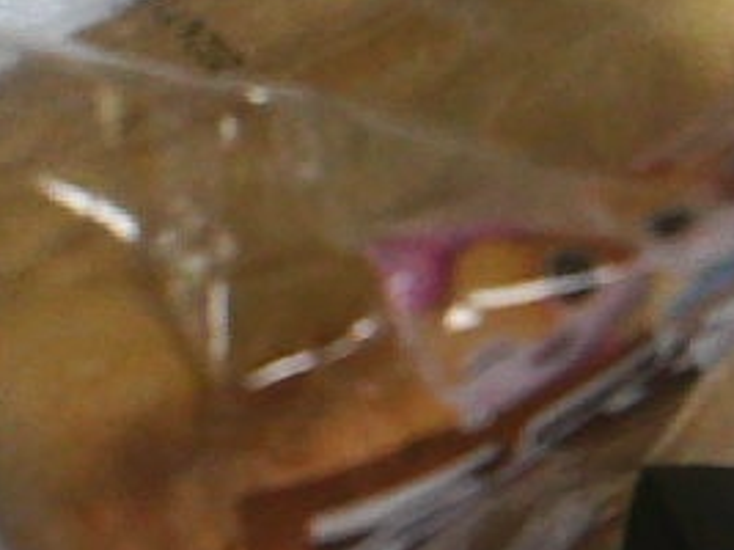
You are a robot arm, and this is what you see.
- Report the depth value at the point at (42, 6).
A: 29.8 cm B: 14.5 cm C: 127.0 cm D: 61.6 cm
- A: 29.8 cm
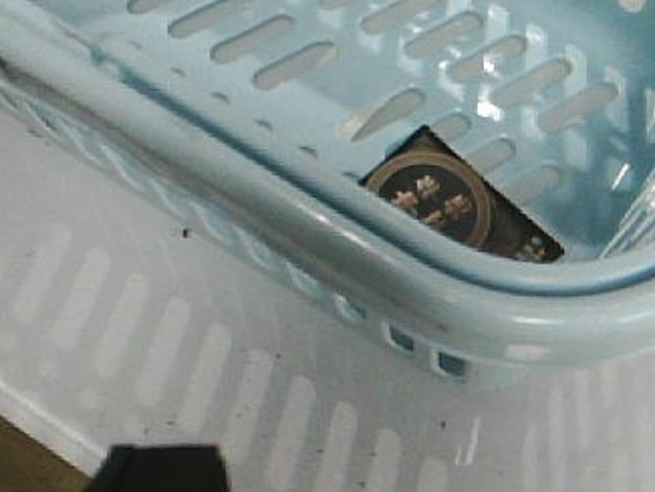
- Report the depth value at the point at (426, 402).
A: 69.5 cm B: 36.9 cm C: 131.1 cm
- B: 36.9 cm
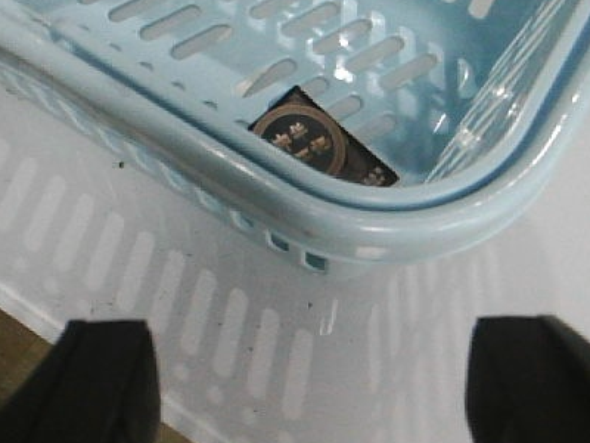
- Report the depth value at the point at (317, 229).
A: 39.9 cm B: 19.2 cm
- B: 19.2 cm
